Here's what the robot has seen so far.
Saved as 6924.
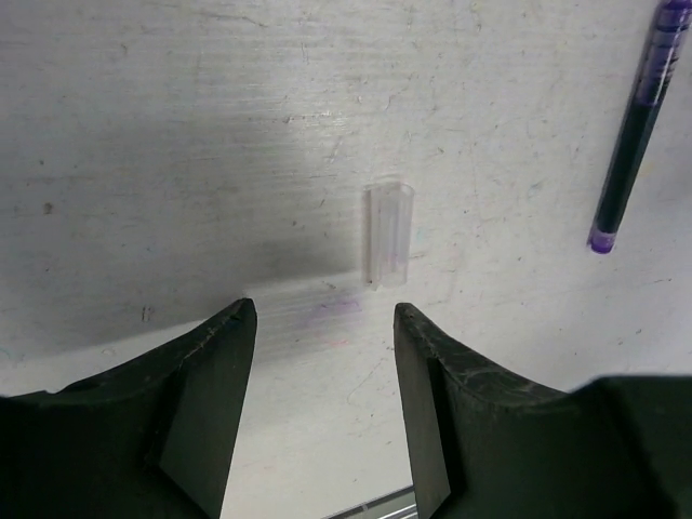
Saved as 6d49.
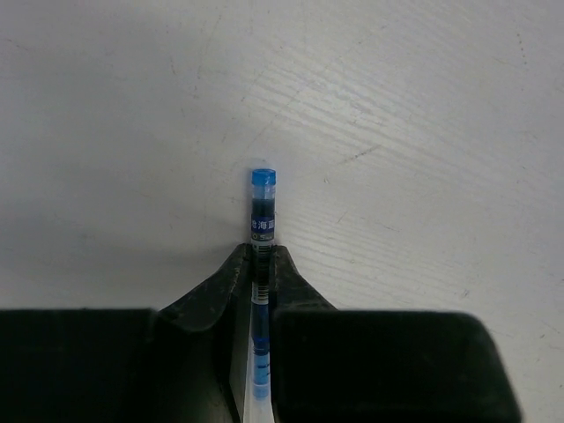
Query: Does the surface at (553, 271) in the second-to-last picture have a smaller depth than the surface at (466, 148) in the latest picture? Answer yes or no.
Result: No
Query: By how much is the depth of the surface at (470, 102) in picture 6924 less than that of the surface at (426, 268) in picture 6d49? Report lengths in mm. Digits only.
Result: 24
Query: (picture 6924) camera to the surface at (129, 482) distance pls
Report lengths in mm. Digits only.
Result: 67
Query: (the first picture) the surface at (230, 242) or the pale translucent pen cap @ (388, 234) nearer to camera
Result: surface at (230, 242)
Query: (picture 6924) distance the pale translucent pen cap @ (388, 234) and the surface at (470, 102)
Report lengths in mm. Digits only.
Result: 53
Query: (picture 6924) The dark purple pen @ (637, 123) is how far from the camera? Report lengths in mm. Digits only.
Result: 171
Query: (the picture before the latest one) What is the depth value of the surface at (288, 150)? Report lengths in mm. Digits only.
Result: 127
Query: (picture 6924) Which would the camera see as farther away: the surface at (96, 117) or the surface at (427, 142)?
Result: surface at (427, 142)
